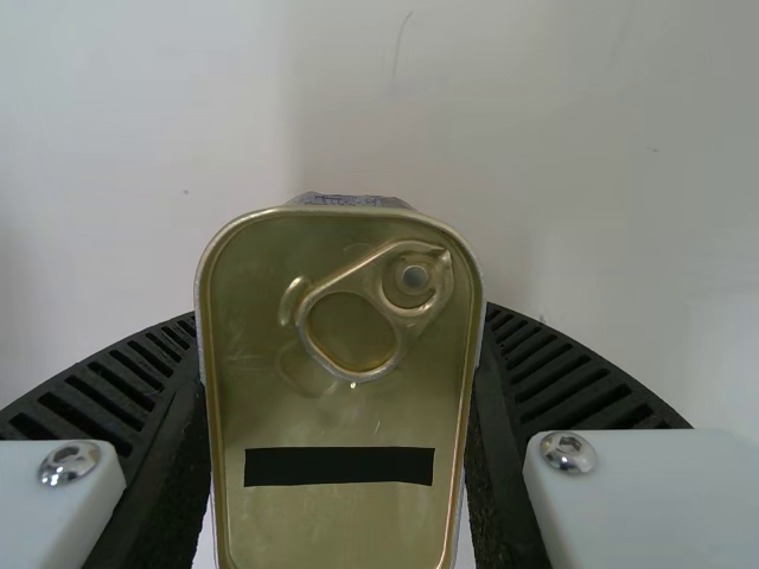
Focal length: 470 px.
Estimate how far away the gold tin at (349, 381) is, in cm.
9.0
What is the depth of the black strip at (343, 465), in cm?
9.5
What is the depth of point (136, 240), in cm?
16.8
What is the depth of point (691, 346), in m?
0.204
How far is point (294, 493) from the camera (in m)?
0.094
